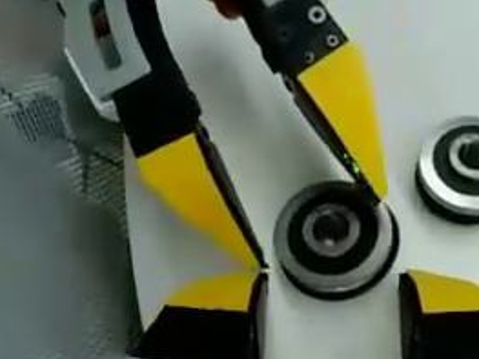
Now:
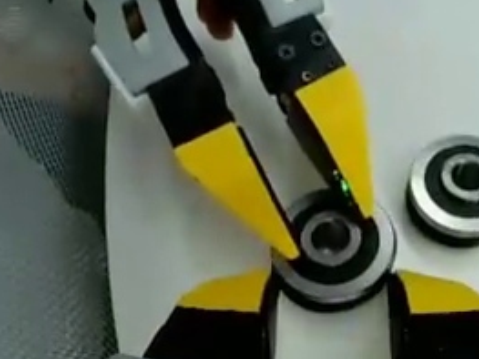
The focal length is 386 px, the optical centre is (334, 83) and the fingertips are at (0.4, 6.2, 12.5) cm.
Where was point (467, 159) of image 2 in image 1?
[472, 139]
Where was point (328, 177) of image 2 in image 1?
[341, 159]
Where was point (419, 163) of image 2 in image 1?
[427, 143]
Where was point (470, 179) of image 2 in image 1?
[477, 158]
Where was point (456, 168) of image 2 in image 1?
[462, 148]
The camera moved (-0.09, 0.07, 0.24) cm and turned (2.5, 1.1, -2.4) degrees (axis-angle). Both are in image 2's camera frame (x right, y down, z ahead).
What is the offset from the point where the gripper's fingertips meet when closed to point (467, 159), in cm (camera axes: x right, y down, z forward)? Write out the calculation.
In image 1: (472, 139)
Lens distortion: small
Without the rotation = (472, 139) rotated by (-2.5, -1.1, 2.4) degrees = (462, 161)
Disparity in x = 462 − 467 = -5 px, too small to triangulate
Depth ≈ 13.2 cm
Right of the camera ≈ 4.8 cm
Down from the camera ≈ 2.8 cm
From the fingertips = (right, down, depth) − fingertips = (4.8, 2.8, 13.2) − (0.4, 6.2, 12.5) = (4.4, -3.4, 0.7) cm
Would the fingertips close on that exact spot? no
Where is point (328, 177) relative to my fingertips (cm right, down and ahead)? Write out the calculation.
In image 1: (341, 159)
Lens distortion: small
Without the rotation = (341, 159) rotated by (-2.5, -1.1, 2.4) degrees = (330, 177)
Disparity in x = 330 − 328 = 2 px, too small to triangulate
Depth ≈ 13.1 cm
Right of the camera = (x − centre x) × depth ÷ focal length = (328 − 334) × 13.1 ÷ 386 = -0.2 cm
Down from the camera = (y − centre y) × depth ÷ focal length = (177 − 83) × 13.1 ÷ 386 = 3.2 cm
From the fingertips = (right, down, depth) − fingertips = (-0.2, 3.2, 13.1) − (0.4, 6.2, 12.5) = (-0.6, -3.0, 0.6) cm
Would the fingertips close on that exact spot? no
